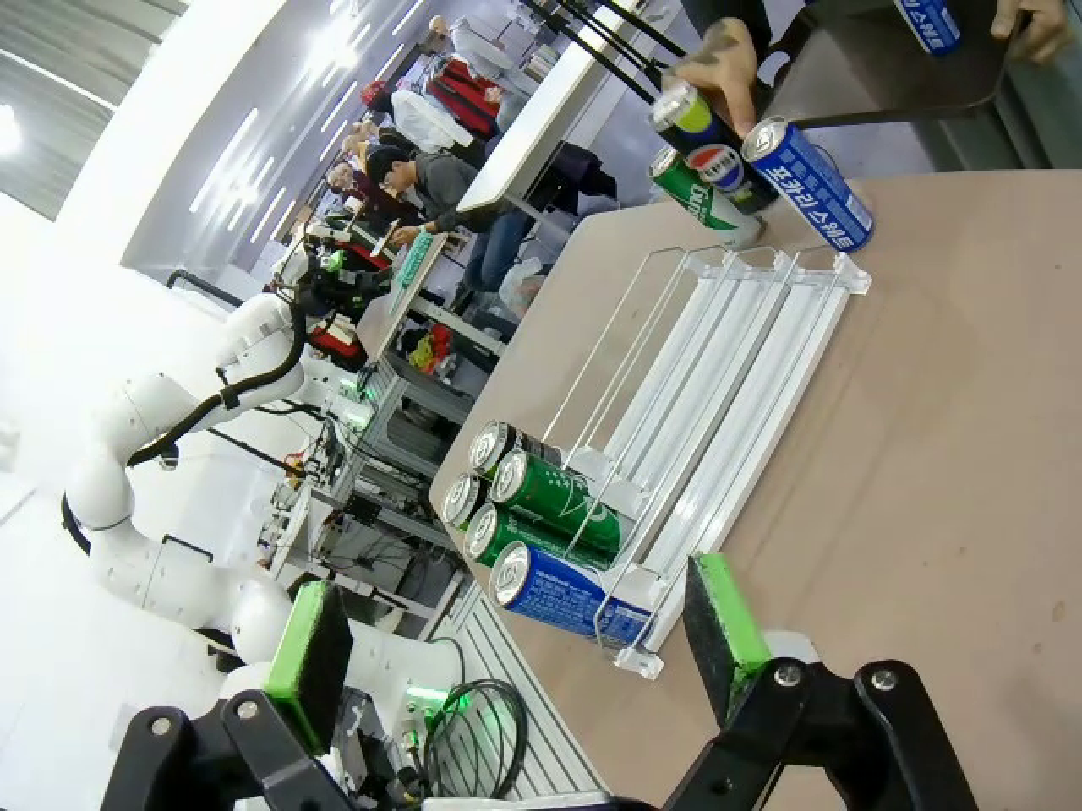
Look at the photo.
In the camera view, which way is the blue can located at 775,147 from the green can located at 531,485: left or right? right
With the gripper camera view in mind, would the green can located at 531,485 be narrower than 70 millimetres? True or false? true
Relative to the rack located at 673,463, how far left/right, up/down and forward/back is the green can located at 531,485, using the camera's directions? left 131 millimetres, down 13 millimetres and back 65 millimetres
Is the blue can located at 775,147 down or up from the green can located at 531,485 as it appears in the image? up
